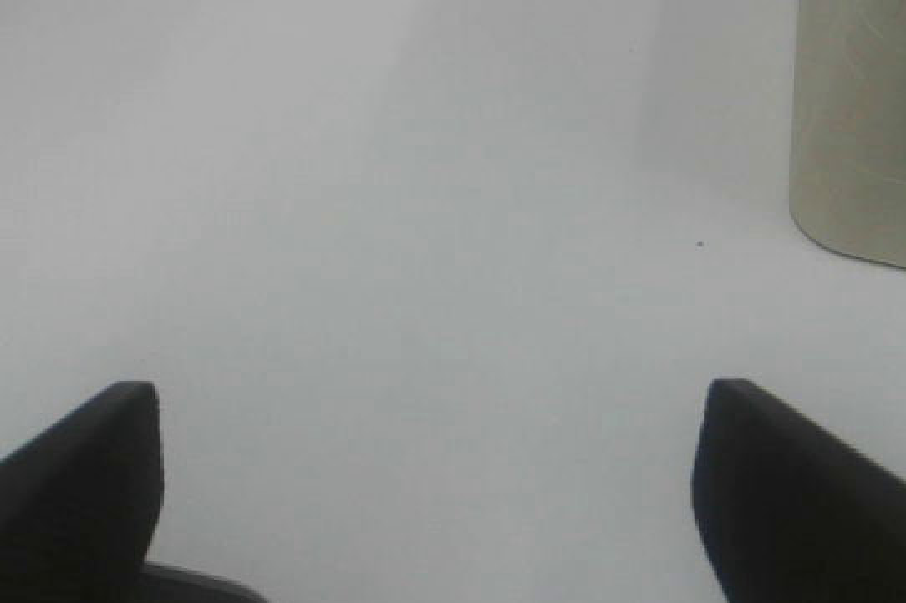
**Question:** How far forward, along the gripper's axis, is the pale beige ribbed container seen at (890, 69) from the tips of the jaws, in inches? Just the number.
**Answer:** 10.0

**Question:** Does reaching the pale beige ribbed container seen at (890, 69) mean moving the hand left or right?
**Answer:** right

